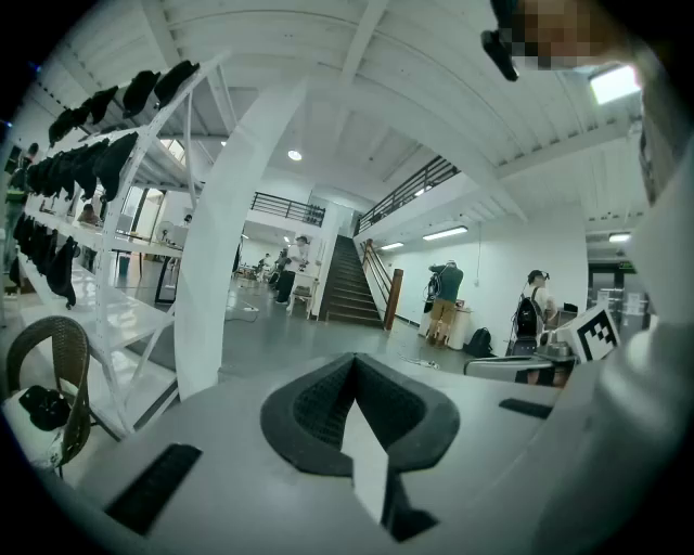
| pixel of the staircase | (348, 283) |
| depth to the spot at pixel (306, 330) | 7.0 feet |
